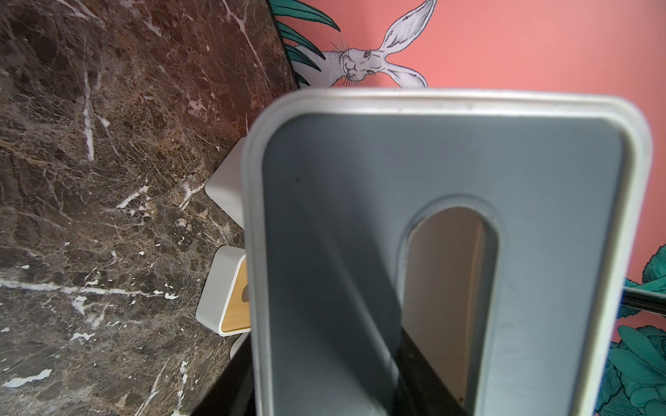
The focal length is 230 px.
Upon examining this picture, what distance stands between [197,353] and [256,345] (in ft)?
1.403

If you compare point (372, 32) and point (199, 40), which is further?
point (372, 32)

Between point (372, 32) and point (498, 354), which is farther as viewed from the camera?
point (372, 32)

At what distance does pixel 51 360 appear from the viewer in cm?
24.1

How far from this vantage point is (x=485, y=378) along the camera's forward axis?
8.5cm

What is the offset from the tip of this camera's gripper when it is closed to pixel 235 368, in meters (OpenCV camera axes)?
(-0.027, -0.004, -0.026)

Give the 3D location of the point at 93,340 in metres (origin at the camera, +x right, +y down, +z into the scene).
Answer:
(-0.269, 0.151, 0.269)

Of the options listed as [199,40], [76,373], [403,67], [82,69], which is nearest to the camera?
[82,69]

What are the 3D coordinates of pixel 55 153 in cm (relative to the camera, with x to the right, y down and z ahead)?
(-26.5, -4.4, 22.7)

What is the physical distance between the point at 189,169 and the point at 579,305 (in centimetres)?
40.0

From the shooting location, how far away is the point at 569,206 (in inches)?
2.84

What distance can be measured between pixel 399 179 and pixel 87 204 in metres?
0.334

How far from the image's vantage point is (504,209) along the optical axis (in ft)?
0.232

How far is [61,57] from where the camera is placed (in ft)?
0.731

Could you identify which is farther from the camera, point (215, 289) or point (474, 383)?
point (215, 289)

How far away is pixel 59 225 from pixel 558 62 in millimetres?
714

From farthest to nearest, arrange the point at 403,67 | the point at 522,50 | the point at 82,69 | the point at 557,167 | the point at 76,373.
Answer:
1. the point at 403,67
2. the point at 522,50
3. the point at 76,373
4. the point at 82,69
5. the point at 557,167

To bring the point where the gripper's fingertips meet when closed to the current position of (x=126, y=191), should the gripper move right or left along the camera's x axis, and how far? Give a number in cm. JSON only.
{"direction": "left", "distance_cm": 24.1}

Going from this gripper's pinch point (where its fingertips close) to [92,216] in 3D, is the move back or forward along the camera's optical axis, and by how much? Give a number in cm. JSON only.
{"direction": "forward", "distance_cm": 16.0}

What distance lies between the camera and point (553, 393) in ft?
0.296

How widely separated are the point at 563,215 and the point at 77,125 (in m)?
0.376

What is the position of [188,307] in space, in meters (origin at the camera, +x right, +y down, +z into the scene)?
(-0.217, 0.155, 0.367)

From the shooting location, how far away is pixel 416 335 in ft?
0.389

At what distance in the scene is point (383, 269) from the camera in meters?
0.070

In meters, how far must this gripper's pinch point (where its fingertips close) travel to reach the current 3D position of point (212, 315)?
0.339

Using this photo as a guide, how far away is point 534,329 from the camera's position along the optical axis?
0.082 metres
